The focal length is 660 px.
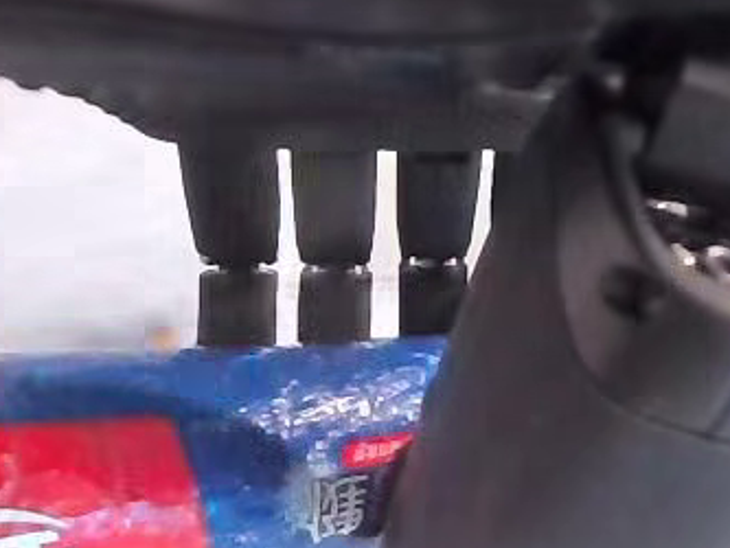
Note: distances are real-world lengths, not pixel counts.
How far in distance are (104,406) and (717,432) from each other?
0.257ft

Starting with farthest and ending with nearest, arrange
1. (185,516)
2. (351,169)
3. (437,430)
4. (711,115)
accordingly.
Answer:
(351,169)
(185,516)
(437,430)
(711,115)

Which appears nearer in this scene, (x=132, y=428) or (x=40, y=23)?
(x=40, y=23)

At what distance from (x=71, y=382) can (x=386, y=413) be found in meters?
0.05

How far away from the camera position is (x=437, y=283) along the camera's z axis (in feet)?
0.46

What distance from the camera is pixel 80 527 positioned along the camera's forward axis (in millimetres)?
89

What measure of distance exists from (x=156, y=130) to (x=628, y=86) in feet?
0.20

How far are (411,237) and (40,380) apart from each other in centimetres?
7.6

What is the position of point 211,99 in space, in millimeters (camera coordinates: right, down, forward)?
(-15, -18, 70)

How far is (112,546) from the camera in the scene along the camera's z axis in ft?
0.30

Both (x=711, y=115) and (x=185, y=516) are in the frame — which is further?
(x=185, y=516)

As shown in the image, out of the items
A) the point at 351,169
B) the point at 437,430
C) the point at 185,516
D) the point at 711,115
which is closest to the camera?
the point at 711,115

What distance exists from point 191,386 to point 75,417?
15 millimetres

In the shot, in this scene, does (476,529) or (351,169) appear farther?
(351,169)

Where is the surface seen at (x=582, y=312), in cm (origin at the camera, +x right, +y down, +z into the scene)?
(1.7, 0.3, 4.9)

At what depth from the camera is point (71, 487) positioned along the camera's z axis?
0.291ft

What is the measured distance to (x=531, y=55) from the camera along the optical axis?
0.05 metres

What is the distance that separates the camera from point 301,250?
0.467ft

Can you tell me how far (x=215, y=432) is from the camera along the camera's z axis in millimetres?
95

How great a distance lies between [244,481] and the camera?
95 mm

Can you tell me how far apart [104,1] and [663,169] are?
43mm

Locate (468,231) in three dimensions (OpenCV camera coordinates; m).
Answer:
(0.023, -0.009, 0.141)

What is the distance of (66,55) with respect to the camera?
5.7cm
